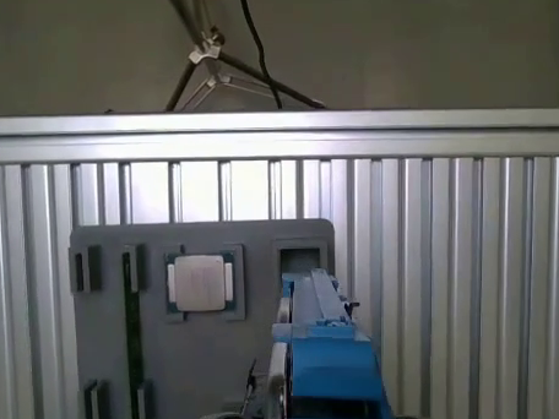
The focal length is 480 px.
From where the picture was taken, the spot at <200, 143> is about 381 mm away.
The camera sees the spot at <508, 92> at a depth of 1198 mm.
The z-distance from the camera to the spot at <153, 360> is 374 mm.
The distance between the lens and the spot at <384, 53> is 1201 mm.
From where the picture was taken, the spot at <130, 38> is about 1213 mm away.
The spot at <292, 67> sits 1201 mm from the camera.
